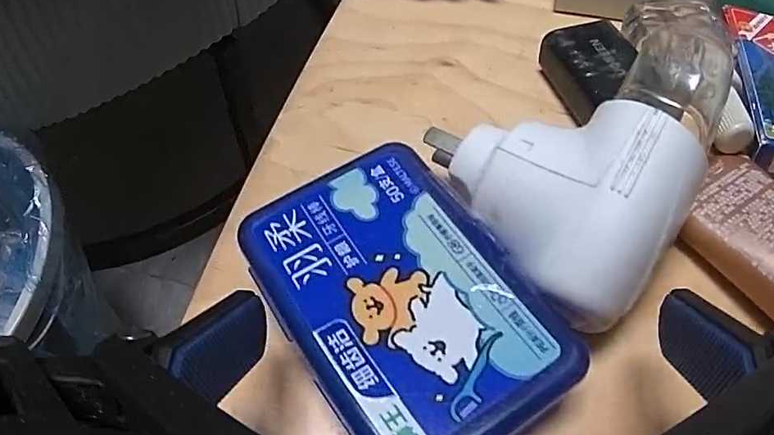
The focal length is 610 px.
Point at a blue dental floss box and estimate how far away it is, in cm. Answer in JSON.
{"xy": [432, 349], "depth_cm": 14.3}
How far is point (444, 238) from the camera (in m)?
0.162
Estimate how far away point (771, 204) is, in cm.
19.3
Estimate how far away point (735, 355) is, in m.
0.103
